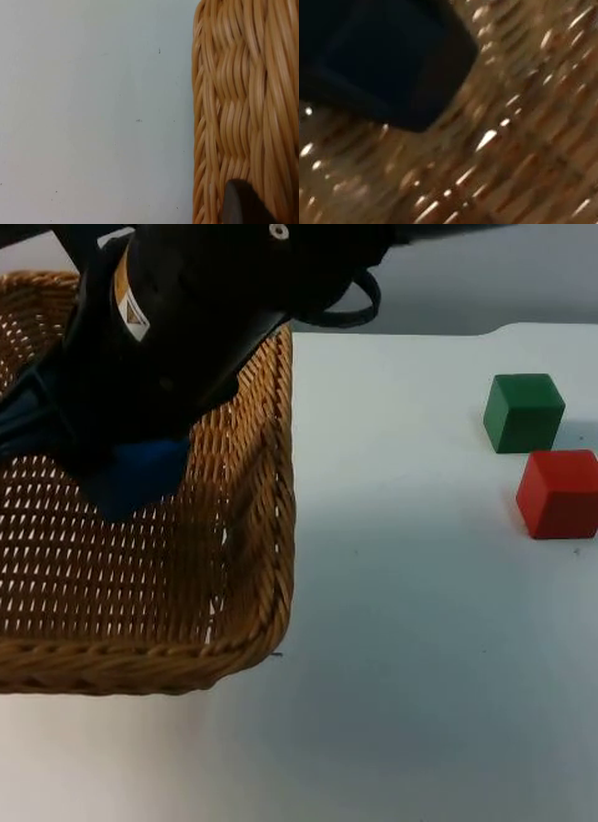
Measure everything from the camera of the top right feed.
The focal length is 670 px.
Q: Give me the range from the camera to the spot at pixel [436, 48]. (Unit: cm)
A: It's 13 cm away.
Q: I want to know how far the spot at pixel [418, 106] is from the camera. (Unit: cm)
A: Roughly 14 cm from the viewpoint.
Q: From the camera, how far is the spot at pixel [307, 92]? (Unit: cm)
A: That's 12 cm.
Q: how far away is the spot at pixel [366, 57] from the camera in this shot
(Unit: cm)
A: It's 12 cm away.
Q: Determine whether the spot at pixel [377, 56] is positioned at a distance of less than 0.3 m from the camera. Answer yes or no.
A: yes
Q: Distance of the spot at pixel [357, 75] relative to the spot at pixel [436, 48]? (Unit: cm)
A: Estimated: 2 cm.
